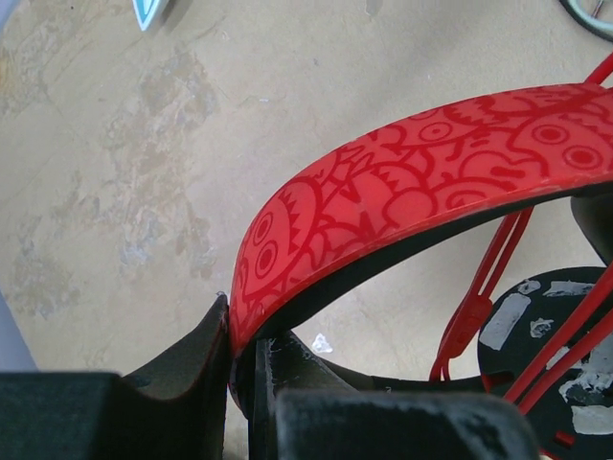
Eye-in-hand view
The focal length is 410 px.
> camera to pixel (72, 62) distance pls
It's 17.2 inches away.
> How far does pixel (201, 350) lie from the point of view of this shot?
It's roughly 3.6 inches from the lens.
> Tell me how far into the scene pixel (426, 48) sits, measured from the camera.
Pixel (426, 48) sits about 12.2 inches away.
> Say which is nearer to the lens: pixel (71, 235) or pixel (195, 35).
Pretty sure it's pixel (195, 35).
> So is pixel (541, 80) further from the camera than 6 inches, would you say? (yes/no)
Yes
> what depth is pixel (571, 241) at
11.2 inches, roughly.
